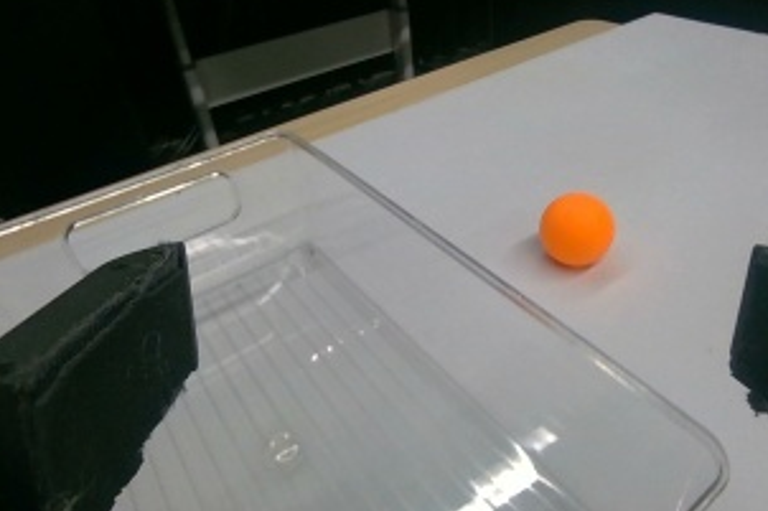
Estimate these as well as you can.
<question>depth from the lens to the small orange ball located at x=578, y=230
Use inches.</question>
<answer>12 inches from the camera.</answer>
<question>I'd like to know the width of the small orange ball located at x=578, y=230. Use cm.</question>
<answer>roughly 4 centimetres</answer>
